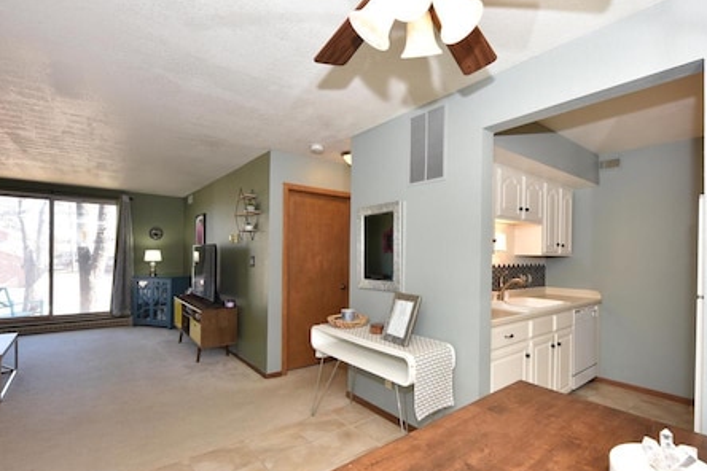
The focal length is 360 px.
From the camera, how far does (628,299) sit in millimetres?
3170

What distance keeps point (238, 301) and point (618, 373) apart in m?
4.46

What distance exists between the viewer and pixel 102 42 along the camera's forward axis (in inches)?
84.5

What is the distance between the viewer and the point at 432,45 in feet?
4.01

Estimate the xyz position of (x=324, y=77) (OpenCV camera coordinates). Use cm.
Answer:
(-15, -97, 231)

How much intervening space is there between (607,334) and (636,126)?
2.05 m

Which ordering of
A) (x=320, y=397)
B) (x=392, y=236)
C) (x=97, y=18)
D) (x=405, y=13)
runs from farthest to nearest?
1. (x=320, y=397)
2. (x=392, y=236)
3. (x=97, y=18)
4. (x=405, y=13)

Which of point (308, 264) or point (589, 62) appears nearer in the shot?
point (589, 62)

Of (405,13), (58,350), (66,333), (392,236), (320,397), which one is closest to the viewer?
(405,13)

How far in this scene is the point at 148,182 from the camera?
631 centimetres

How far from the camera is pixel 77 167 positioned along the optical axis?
17.7 feet

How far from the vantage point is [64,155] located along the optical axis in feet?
15.3

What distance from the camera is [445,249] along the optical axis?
93.5 inches

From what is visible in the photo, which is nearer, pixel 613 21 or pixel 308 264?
pixel 613 21

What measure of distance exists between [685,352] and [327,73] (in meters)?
3.75

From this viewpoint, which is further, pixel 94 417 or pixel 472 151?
pixel 94 417

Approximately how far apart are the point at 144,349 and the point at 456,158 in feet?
16.7

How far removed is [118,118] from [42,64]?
2.82 ft

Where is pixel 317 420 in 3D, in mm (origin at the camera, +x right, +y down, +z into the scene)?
(-244, 1468, 2849)

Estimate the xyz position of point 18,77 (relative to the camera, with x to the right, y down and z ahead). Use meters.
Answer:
(-2.04, -0.98, 2.66)

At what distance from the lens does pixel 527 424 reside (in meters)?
0.99

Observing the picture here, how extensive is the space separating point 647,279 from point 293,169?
12.4 ft

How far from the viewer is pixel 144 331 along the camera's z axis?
6604mm
